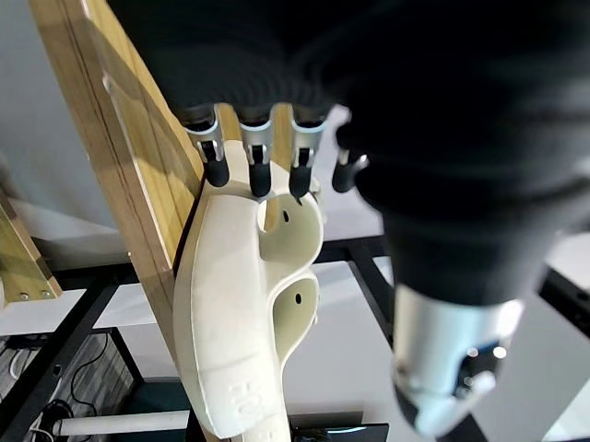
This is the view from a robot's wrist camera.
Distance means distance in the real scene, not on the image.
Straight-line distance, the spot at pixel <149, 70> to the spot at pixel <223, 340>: 12.8 centimeters.
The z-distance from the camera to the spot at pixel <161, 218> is 14.1 centimeters.
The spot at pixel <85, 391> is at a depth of 109.1 centimeters.
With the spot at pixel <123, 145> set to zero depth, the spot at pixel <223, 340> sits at 3.9 centimeters.
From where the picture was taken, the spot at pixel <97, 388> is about 115.8 centimeters away.
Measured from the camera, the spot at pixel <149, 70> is 6.9 centimeters away.
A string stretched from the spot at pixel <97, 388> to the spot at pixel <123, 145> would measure 143.9 centimeters.
